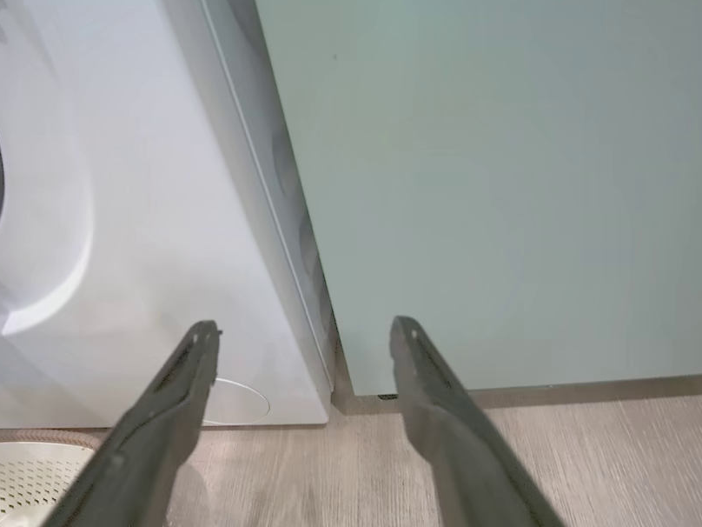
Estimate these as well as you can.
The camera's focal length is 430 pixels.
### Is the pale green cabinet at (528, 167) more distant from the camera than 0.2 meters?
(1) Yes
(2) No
1

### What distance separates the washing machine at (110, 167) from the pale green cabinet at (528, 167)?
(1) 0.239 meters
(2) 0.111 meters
1

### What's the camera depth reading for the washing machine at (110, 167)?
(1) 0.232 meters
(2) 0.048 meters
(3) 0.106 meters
1

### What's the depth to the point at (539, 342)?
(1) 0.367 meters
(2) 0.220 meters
1

